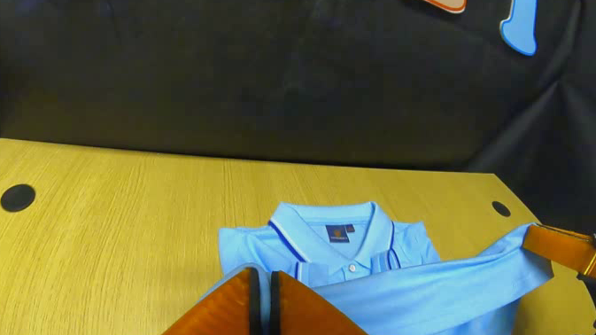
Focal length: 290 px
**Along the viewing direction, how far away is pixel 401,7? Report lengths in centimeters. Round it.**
29 centimeters from the camera.

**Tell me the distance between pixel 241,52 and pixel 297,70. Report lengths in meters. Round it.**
Looks like 0.07 meters.

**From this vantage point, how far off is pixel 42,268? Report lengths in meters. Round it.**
It's about 0.17 meters away.

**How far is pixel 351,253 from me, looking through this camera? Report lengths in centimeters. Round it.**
About 31 centimeters from the camera.

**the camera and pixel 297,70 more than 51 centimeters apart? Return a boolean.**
false

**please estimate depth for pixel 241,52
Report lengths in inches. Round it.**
11 inches, roughly.

